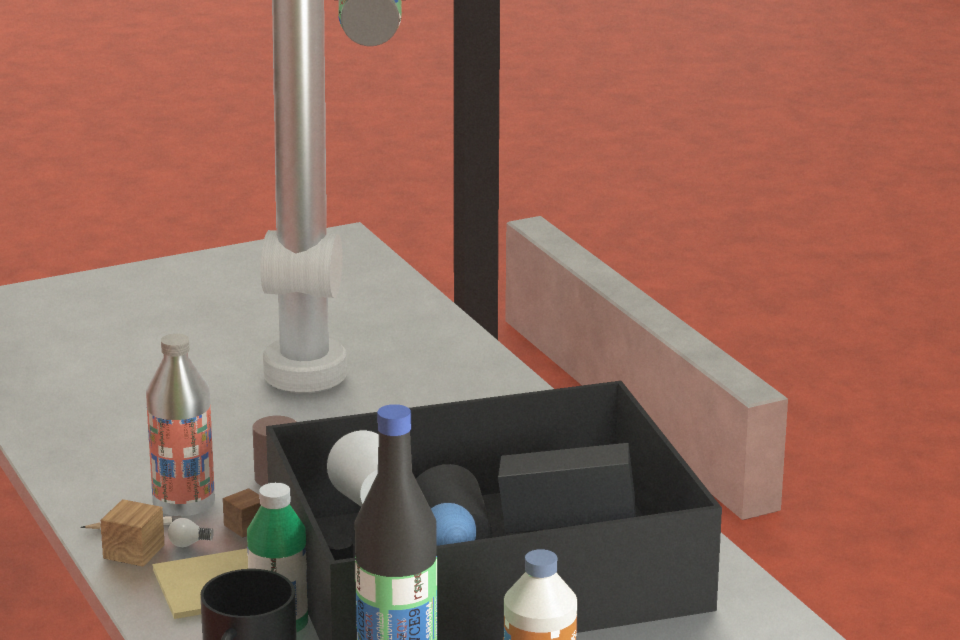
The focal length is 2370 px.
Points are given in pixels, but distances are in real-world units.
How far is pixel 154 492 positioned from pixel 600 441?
1.624 ft

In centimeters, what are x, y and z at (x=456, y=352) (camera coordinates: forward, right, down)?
(296.6, -2.9, 4.1)

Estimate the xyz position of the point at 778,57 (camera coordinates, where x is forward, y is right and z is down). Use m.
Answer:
(6.027, 0.759, -0.667)

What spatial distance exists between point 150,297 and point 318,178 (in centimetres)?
43.6

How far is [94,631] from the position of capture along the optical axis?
3541mm

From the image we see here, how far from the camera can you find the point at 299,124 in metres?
2.748

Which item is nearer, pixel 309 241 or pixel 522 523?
pixel 522 523

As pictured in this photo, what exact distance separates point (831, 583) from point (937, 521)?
0.915ft

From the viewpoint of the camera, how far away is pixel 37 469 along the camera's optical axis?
2682 millimetres

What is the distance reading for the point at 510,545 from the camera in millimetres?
2307

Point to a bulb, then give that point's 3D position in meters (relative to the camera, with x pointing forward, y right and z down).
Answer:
[187, 532], at (2.508, -0.309, 0.225)

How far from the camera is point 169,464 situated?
2560mm

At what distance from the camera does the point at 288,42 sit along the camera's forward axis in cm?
271.5

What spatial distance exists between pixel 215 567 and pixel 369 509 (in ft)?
1.171

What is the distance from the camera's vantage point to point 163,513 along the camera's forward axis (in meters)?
2.591

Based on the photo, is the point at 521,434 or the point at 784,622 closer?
the point at 784,622

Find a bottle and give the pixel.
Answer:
(180,432)

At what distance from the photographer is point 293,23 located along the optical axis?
2.705 m
